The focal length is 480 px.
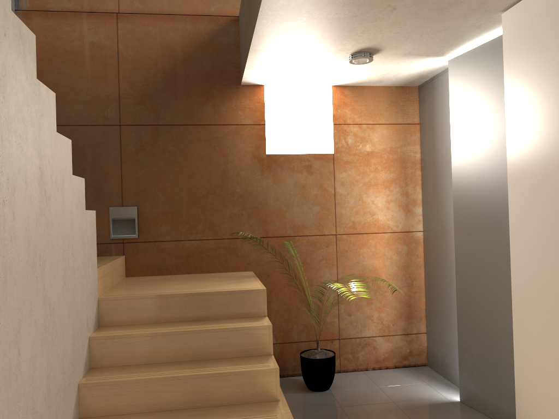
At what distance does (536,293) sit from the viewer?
254 cm

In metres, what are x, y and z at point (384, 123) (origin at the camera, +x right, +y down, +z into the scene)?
(0.94, -0.77, 4.33)

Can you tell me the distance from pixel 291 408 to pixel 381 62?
264 cm

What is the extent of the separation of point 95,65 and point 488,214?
10.6 ft

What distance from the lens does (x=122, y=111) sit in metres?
4.00

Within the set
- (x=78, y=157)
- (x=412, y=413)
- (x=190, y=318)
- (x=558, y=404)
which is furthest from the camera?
(x=78, y=157)

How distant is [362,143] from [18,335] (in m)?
3.22

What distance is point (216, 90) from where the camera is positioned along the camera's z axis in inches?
162

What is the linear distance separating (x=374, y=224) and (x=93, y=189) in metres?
2.41

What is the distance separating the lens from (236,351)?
287 centimetres

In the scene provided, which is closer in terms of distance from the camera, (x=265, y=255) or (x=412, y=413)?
(x=412, y=413)

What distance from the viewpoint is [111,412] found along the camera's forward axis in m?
2.52

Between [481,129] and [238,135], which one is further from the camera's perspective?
[238,135]

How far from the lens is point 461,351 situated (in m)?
3.50

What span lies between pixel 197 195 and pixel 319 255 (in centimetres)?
117

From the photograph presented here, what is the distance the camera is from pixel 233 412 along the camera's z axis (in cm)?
252

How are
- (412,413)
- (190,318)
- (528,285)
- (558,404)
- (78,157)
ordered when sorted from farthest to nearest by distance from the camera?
1. (78,157)
2. (412,413)
3. (190,318)
4. (528,285)
5. (558,404)

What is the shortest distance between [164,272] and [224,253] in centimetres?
52

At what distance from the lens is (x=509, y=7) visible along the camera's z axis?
8.89 feet

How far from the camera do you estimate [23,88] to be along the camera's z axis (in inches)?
73.6

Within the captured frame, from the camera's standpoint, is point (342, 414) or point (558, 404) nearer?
point (558, 404)

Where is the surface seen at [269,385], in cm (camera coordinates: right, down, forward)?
(-6, 96, 264)

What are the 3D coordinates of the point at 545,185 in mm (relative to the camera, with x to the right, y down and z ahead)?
(1345, -120, 2452)
